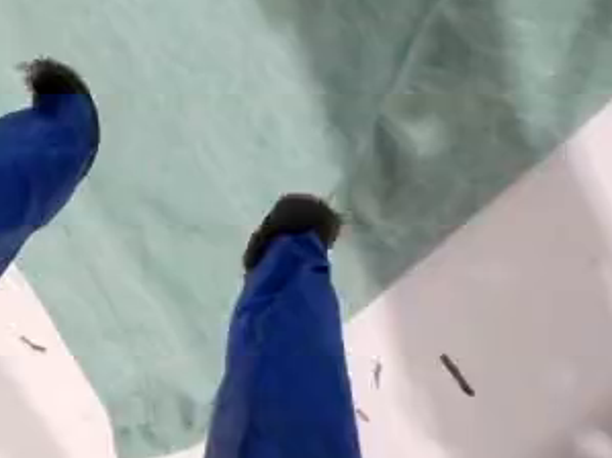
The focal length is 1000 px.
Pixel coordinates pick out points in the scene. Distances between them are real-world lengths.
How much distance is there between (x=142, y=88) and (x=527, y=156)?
0.364 feet

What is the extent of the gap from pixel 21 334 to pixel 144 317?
0.168 feet

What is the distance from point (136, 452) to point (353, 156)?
0.467 feet

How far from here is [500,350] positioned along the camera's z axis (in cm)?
29.0

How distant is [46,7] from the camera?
0.294 meters

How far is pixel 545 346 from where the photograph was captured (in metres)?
0.286

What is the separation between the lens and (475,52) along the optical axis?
0.259 metres

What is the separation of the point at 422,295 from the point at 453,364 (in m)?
0.024

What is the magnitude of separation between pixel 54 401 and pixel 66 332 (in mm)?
31

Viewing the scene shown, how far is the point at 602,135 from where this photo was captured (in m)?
0.259

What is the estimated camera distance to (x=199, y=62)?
0.286m

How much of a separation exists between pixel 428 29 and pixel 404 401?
114 millimetres

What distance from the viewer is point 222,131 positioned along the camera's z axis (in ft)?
0.957

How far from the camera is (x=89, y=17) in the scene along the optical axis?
0.290 metres

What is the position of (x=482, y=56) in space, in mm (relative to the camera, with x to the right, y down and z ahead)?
(44, -43, 259)

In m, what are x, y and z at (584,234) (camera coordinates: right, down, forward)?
(0.073, 0.002, 0.270)

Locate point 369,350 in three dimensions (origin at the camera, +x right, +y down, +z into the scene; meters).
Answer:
(0.019, 0.037, 0.304)

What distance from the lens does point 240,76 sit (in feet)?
0.930
